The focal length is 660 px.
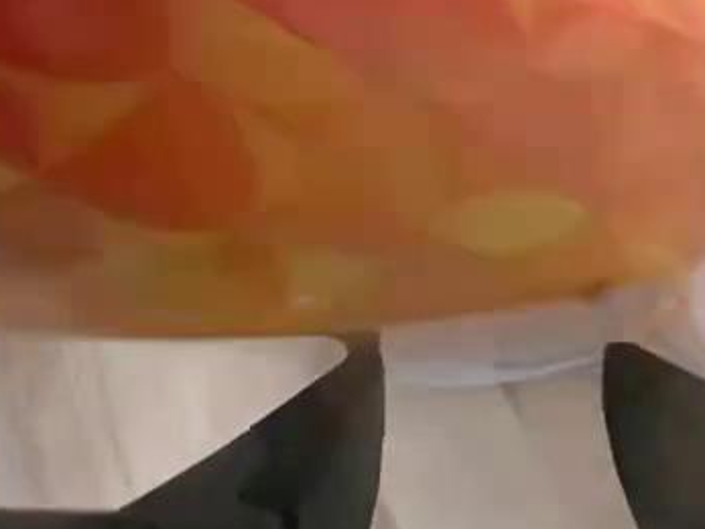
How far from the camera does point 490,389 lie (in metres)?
0.187

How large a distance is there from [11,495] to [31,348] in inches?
1.96

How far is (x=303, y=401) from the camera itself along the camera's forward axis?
83mm

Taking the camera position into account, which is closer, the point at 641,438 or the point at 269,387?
the point at 641,438

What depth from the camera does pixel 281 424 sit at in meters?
0.077

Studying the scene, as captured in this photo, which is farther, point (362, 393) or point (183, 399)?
point (183, 399)

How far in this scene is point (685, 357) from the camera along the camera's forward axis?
169 mm

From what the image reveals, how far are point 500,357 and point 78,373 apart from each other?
0.484 ft

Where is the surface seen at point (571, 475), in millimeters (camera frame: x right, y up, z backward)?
(60, -57, -173)

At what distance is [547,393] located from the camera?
18.0 centimetres

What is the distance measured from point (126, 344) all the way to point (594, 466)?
15.8cm

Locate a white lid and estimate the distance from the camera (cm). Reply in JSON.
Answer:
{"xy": [480, 350], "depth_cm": 18.8}

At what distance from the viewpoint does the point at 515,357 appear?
185mm

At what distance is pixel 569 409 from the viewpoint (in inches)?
6.98

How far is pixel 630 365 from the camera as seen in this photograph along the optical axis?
9.2cm

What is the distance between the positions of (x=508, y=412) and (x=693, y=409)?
0.109 metres

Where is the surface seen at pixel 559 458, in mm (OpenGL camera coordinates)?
(57, -53, -175)

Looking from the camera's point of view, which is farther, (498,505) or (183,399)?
(183,399)
